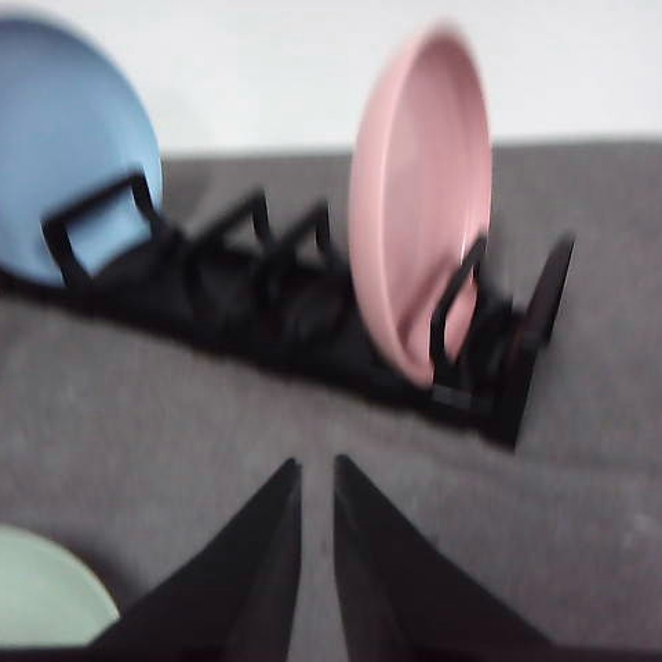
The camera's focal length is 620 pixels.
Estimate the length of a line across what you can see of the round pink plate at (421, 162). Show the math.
Real span ≈ 17.3 cm
Edges: (419, 36), (419, 384)
Span in pixels = 384 − 36 = 348 px
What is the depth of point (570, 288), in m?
0.48
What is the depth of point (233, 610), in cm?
6.2
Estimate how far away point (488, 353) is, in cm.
39.7
